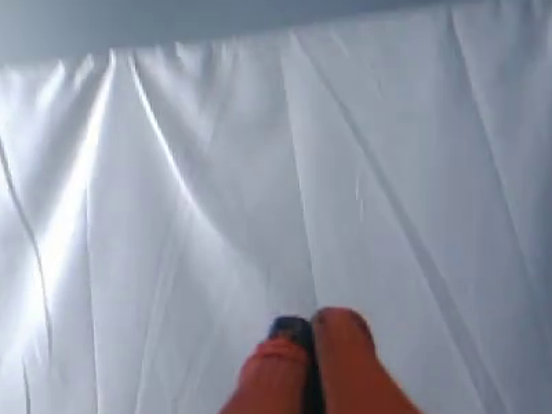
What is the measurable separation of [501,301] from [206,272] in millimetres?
206

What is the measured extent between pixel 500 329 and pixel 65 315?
30.5 cm

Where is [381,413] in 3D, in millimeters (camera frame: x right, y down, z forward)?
(13, 25, 84)

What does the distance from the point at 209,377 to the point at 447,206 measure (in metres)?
0.204

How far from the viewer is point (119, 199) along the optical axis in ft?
1.710

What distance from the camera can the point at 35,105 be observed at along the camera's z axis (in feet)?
1.818

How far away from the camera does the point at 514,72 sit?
1.581 feet

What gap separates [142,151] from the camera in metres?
0.528

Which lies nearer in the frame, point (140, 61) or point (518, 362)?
point (518, 362)

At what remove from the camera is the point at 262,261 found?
493mm

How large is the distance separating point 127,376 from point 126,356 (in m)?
0.013

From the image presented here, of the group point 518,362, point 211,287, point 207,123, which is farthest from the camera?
point 207,123

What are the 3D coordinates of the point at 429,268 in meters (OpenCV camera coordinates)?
(0.106, 0.042, 0.467)

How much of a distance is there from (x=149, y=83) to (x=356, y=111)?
169mm

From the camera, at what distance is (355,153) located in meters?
0.492

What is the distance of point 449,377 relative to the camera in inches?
17.73

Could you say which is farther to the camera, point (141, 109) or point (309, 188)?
point (141, 109)

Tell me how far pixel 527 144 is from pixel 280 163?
0.179 m

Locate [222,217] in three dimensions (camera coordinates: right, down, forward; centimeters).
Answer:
(-3.9, 0.8, 50.4)

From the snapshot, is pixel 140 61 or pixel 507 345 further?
pixel 140 61

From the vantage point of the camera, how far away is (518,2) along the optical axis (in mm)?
494

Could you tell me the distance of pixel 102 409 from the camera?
480mm

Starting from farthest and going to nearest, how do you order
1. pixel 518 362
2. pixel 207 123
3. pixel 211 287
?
pixel 207 123 > pixel 211 287 > pixel 518 362
